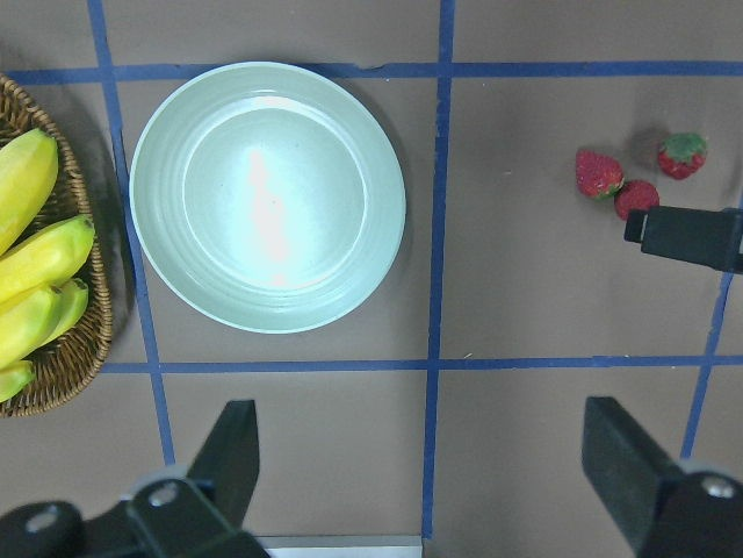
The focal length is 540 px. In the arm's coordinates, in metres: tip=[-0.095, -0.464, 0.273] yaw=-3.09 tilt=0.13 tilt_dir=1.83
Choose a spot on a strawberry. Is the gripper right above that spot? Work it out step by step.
Strawberry: at (682, 154)
Where the gripper would land: (393, 214)
Gap right in the picture ≈ 0.203 m
Gap up in the picture ≈ 0.041 m
Picture right, in the arm's axes = (cos(yaw), sin(yaw)) = (cos(-3.09), sin(-3.09)) = (-0.999, -0.052)
Picture up, in the arm's axes = (-sin(yaw), cos(yaw)) = (0.052, -0.999)
Move = gap right · picture right + gap up · picture up = 0.203 · (-0.999, -0.052) + 0.041 · (0.052, -0.999) = (-0.201, -0.052) m
Goal = tip + move = (-0.095, -0.464) + (-0.201, -0.052) = (-0.296, -0.516) m
Length of the move = √((-0.201)² + (-0.052)²) = 0.208 m
Lined up (within 0.02 m)? 0.208 ≥ 0.02, so no
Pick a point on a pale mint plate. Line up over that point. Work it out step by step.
Pale mint plate: at (267, 192)
Where the gripper would land: (393, 214)
Gap right in the picture ≈ -0.093 m
Gap up in the picture ≈ 0.016 m
Picture right, in the arm's axes = (cos(yaw), sin(yaw)) = (cos(-3.09), sin(-3.09)) = (-0.999, -0.052)
Picture up, in the arm's axes = (-sin(yaw), cos(yaw)) = (0.052, -0.999)
Move = gap right · picture right + gap up · picture up = -0.093 · (-0.999, -0.052) + 0.016 · (0.052, -0.999) = (0.094, -0.011) m
Goal = tip + move = (-0.095, -0.464) + (0.094, -0.011) = (-0.001, -0.475) m
Length of the move = √(0.094² + (-0.011)²) = 0.095 m
Already lined up (within 0.02 m)? 0.095 ≥ 0.02, so no
